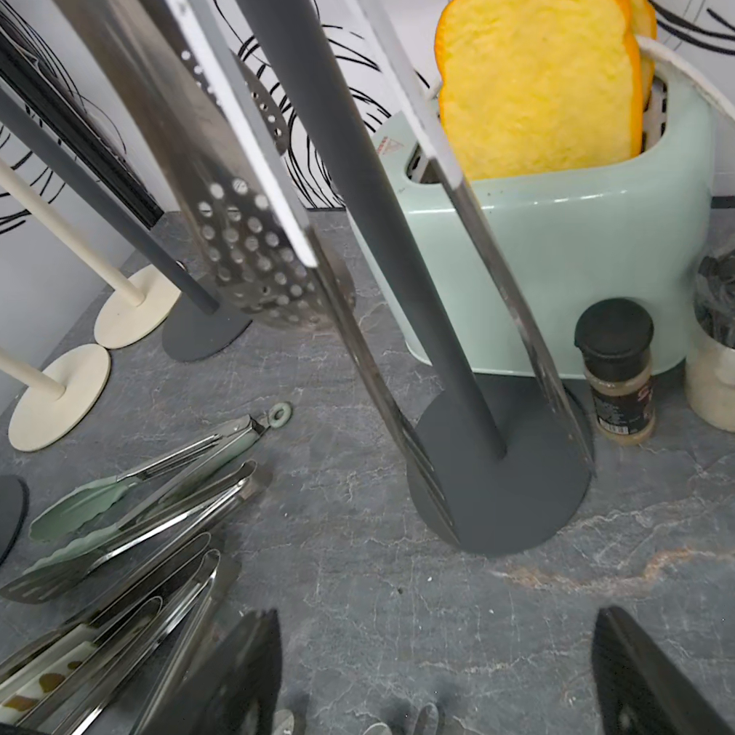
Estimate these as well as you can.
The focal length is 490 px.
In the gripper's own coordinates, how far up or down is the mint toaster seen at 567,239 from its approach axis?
0.021 m up
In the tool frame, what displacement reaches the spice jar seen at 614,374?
0.098 m right, 0.042 m down, 0.177 m forward
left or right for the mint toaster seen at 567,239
Right
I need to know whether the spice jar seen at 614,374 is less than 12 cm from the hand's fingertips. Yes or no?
No
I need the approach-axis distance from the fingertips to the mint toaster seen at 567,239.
About 0.204 m
